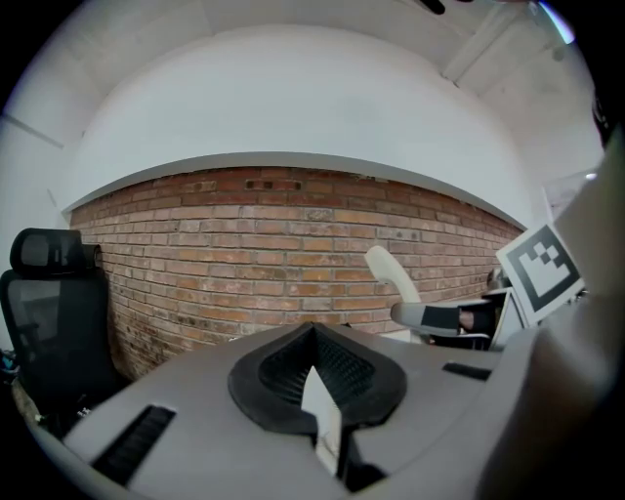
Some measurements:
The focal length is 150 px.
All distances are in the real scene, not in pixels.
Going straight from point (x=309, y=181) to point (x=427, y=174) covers 475 mm.
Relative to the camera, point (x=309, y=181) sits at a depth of 557 mm.
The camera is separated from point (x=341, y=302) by 553 mm.
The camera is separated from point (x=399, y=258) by 583 mm.
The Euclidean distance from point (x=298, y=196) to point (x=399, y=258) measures 498 mm.
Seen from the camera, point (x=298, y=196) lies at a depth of 551 mm.
